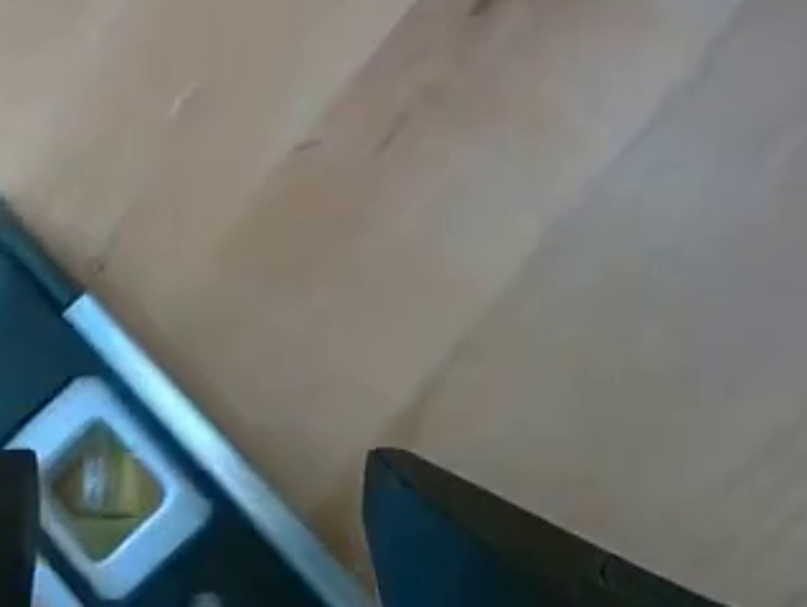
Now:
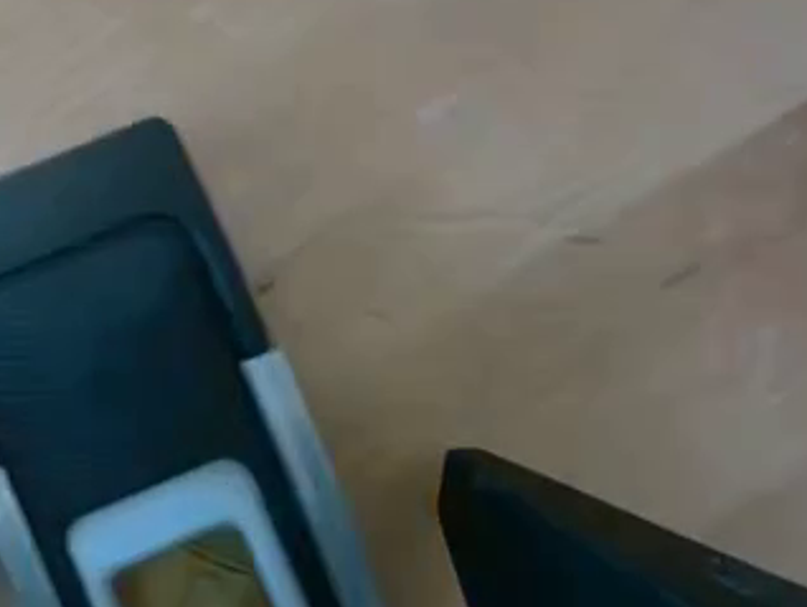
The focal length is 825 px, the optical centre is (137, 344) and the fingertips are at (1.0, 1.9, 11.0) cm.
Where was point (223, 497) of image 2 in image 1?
[87, 402]
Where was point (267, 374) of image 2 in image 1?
[82, 314]
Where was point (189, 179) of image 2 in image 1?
[7, 216]
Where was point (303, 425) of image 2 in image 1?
[119, 338]
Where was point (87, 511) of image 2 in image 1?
[2, 442]
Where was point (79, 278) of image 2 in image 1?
out of view
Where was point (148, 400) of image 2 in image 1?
[19, 354]
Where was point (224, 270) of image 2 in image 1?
[42, 261]
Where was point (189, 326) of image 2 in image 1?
[29, 302]
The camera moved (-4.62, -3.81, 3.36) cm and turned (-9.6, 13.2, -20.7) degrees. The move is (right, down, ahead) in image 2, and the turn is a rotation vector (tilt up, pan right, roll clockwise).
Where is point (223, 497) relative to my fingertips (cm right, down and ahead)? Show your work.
In image 1: (87, 402)
Lens distortion: small
Without the rotation = (87, 402) rotated by (9.6, -13.2, 20.7) degrees = (-100, 207)
Parallax in x = -100 - 223 = -323 px
Pixels from centre = -100 - 137 = -237 px
Depth = (focal length * move right - pixels from centre * move ahead) / parallax = (825 * (-4.62) - (-237) * 3.36) / (-323) = (-3811.5 - (-796.32)) / (-323) = -3015.18 / (-323) = 9.3 cm
Right of the camera = (x - centre x) * depth / focal length = (223 - 137) * 9.3 / 825 = 1.0 cm
Down from the camera = (y - centre y) * depth / focal length = (497 - 344) * 9.3 / 825 = 1.7 cm
From the fingertips = (right, down, depth) - fingertips = (1.0, 1.7, 9.3) - (1.0, 1.9, 11.0) = (0.0, -0.2, -1.7) cm
Between the fingers? yes
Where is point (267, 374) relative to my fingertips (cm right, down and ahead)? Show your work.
In image 1: (82, 314)
Lens distortion: small
Without the rotation = (82, 314) rotated by (9.6, -13.2, 20.7) degrees = (-74, 117)
Parallax in x = -74 - 267 = -341 px
Pixels from centre = -74 - 137 = -211 px
Depth = (focal length * move right - pixels from centre * move ahead) / parallax = (825 * (-4.62) - (-211) * 3.36) / (-341) = (-3811.5 - (-708.96)) / (-341) = -3102.54 / (-341) = 9.1 cm
Right of the camera = (x - centre x) * depth / focal length = (267 - 137) * 9.1 / 825 = 1.4 cm
Down from the camera = (y - centre y) * depth / focal length = (374 - 344) * 9.1 / 825 = 0.3 cm
From the fingertips = (right, down, depth) - fingertips = (1.4, 0.3, 9.1) - (1.0, 1.9, 11.0) = (0.4, -1.6, -1.9) cm
Between the fingers? no
